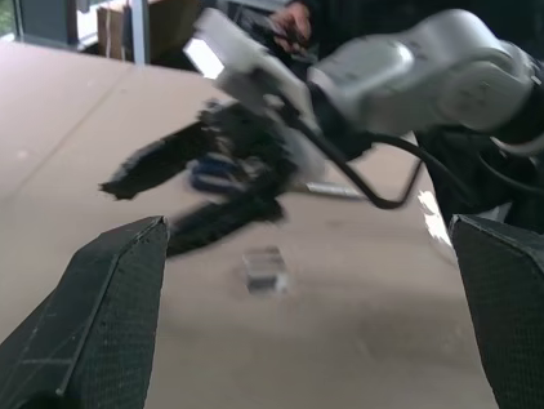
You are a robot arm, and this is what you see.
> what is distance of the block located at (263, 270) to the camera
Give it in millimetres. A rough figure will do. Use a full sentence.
From the viewpoint of this photo, the block located at (263, 270) is 358 millimeters away.
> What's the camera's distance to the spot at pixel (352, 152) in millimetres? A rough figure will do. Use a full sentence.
Judging by eye, the spot at pixel (352, 152) is 326 millimeters from the camera.
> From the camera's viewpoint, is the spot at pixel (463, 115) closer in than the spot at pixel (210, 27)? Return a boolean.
false
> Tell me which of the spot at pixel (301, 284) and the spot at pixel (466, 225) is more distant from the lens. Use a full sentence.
From the camera's viewpoint, the farther of the spot at pixel (301, 284) and the spot at pixel (466, 225) is the spot at pixel (301, 284).
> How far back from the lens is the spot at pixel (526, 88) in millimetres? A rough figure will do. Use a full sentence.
The spot at pixel (526, 88) appears at a camera distance of 310 millimeters.
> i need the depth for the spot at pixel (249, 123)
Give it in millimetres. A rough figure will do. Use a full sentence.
The z-distance from the camera to the spot at pixel (249, 123) is 273 millimeters.
